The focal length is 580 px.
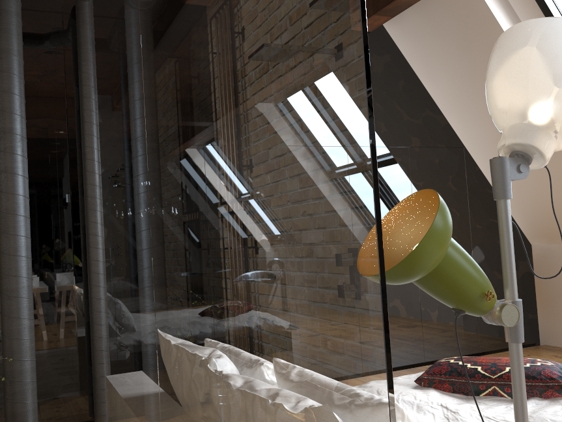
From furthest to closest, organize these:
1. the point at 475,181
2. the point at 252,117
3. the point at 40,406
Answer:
the point at 475,181
the point at 40,406
the point at 252,117

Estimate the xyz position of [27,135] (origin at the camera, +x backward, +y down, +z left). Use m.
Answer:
(-4.03, -0.53, 1.79)

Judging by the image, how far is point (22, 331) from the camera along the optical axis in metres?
3.69

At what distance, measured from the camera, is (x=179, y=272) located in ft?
5.62

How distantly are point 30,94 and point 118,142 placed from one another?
1.86 metres

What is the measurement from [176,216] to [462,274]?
3.24 ft

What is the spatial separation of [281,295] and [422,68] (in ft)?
15.7

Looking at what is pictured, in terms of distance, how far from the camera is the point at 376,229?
78 centimetres

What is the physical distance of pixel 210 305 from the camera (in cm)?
145

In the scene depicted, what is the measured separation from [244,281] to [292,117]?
40cm

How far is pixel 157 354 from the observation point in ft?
6.67

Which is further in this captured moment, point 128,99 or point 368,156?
point 128,99

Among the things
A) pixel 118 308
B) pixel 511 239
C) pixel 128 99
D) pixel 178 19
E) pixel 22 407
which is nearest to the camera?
pixel 511 239

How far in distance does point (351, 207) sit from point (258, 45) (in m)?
0.45

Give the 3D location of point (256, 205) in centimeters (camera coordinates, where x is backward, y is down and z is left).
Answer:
(-115, -1, 5)

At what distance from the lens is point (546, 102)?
1.03 meters

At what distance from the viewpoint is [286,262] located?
103cm

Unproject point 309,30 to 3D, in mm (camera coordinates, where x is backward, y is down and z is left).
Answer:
(-927, -288, -45)

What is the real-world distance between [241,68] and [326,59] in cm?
36

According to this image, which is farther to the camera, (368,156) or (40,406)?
(40,406)

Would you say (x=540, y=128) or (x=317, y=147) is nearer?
(x=317, y=147)

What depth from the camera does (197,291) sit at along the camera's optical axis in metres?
1.55

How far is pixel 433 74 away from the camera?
536 cm
